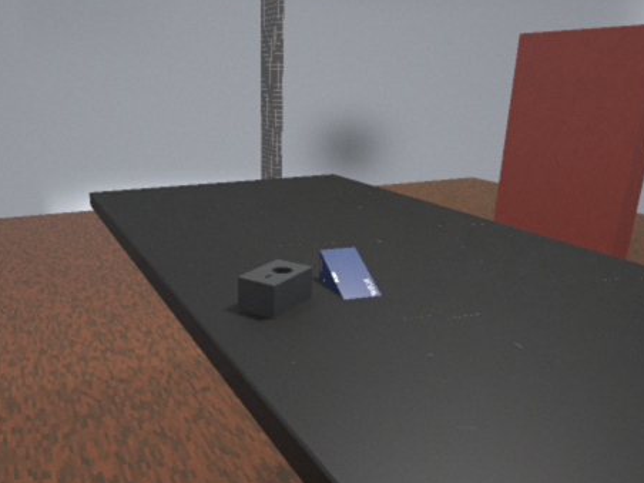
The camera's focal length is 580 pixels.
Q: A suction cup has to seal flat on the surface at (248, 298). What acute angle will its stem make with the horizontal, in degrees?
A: 0
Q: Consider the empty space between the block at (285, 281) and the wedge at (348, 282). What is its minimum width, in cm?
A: 3.0
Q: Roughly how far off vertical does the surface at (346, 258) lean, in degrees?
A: 65
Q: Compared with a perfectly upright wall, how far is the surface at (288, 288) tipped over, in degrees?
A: 1
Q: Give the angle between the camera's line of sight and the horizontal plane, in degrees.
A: 16
